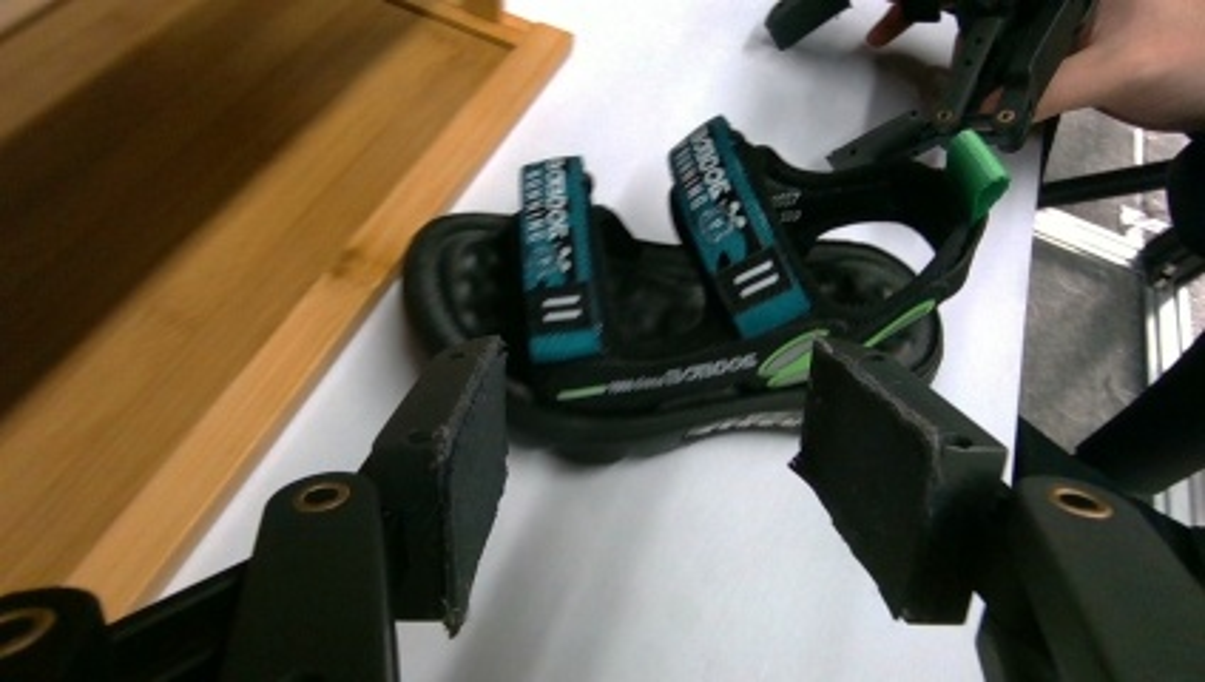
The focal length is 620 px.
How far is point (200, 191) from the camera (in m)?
0.237
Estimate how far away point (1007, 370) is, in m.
0.250
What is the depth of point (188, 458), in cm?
18.7
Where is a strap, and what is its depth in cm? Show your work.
Location: (555, 217)
Edges: (520, 263), (591, 256)
Span in pixels = √((591 - 520)² + (263 - 256)²) = 71 px
Actual span ≈ 2.1 cm
Depth = focal length · actual span / span in pixels = 620 · 2.1 / 71 = 18.3 cm
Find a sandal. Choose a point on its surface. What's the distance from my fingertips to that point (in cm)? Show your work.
Where the fingertips would meet: pixel (658, 376), depth ≈ 11.2 cm
Sandal: pixel (657, 333), depth ≈ 18.7 cm
Ahead = object depth - fingertip depth = 18.7 - 11.2 = 7.5 cm
Right of the fingertips ≈ 0.7 cm
Down from the fingertips ≈ -0.8 cm
Straight-line distance = √(ahead² + right² + down²) = √(7.5² + 0.7² + (-0.8)²) = 7.6 cm
